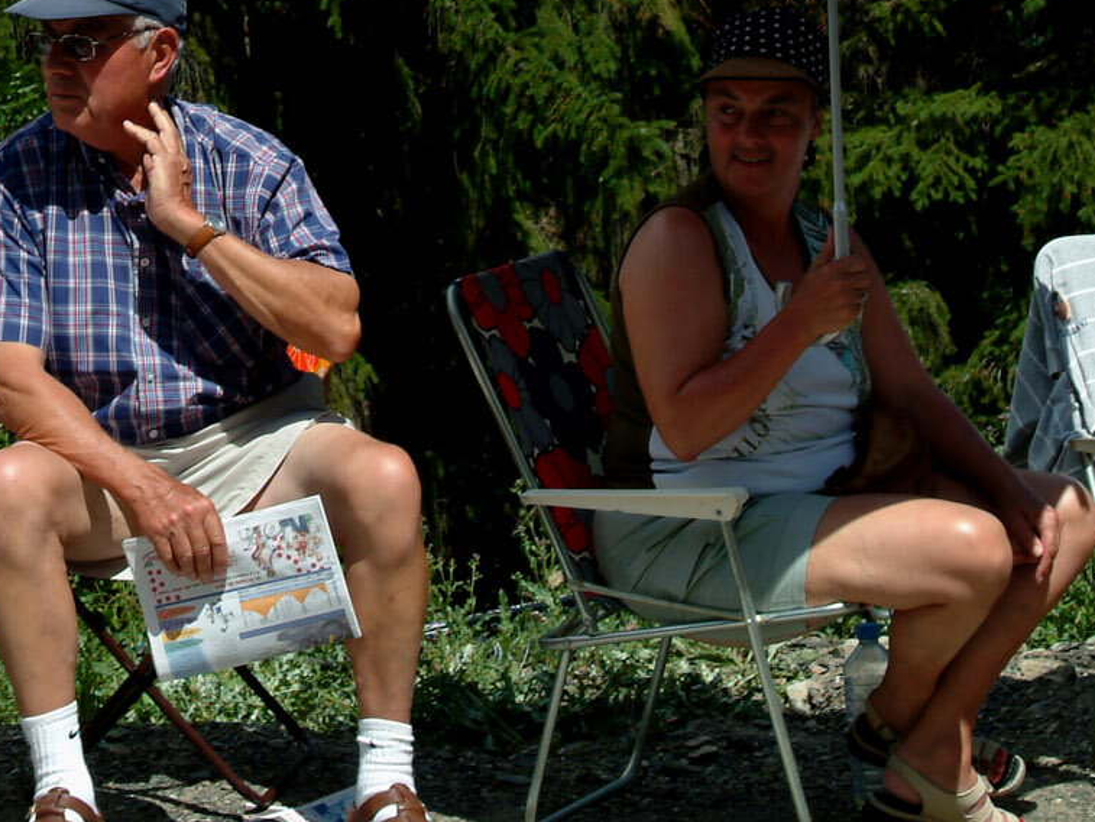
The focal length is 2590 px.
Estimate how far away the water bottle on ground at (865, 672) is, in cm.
511.7
